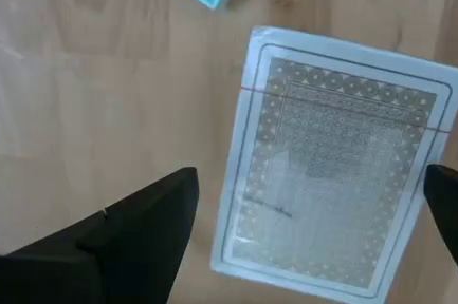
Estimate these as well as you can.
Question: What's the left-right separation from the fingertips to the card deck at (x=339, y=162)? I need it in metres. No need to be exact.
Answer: Looks like 0.01 m right.

